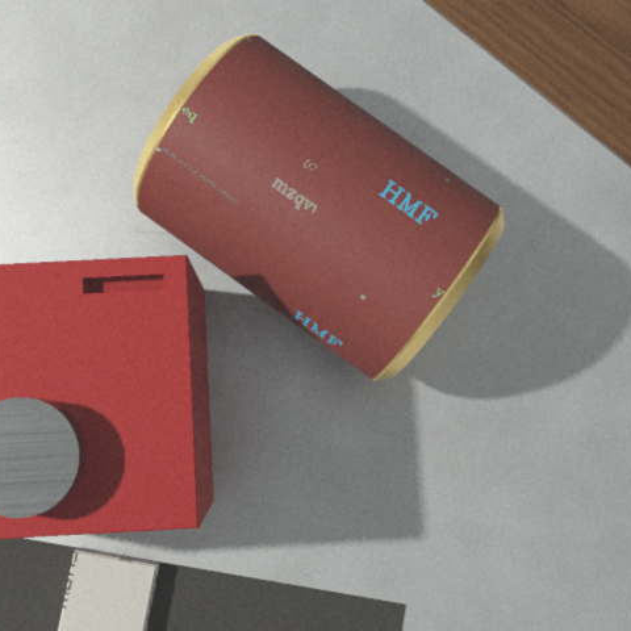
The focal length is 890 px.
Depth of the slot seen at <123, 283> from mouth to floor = 0.2in
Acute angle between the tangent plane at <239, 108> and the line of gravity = 85 degrees
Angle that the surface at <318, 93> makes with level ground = 45 degrees
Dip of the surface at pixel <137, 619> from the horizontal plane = 1 degree
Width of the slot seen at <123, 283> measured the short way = 0.2in
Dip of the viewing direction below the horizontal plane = 83 degrees
